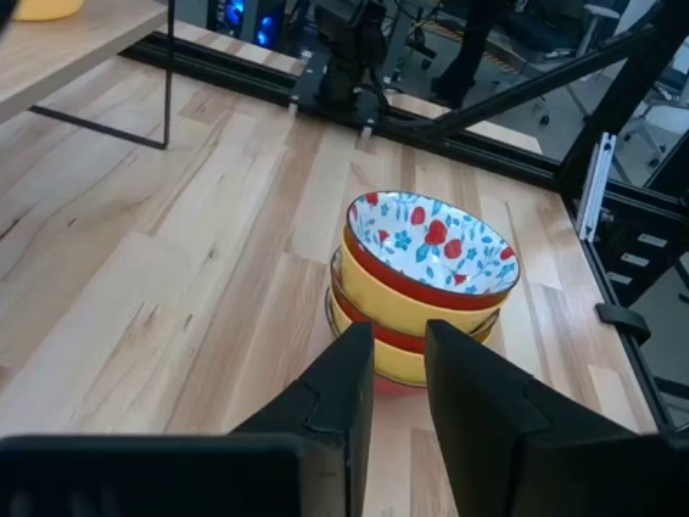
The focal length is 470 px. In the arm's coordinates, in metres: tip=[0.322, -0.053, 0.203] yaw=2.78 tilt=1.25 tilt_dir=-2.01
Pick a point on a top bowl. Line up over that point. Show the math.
Top bowl: pixel (432, 252)
Spot straight below the gripper: below the picture
Offset right in the picture ≈ 0.076 m
Offset up in the picture ≈ 0.214 m
Picture right, in the arm's axes = (cos(yaw), sin(yaw)) = (cos(2.78), sin(2.78)) = (-0.935, 0.354)
Picture up, in the arm's axes = (-sin(yaw), cos(yaw)) = (-0.354, -0.935)
Move = offset right × picture right + offset up × picture up = 0.076 × (-0.935, 0.354) + 0.214 × (-0.354, -0.935) = (-0.147, -0.173) m
Goal = tip + move = (0.322, -0.053) + (-0.147, -0.173) = (0.175, -0.226) m
Distance to move = √((-0.147)² + (-0.173)²) = 0.227 m
Lined up before moving (within 0.02 m)? 0.227 ≥ 0.02, so no
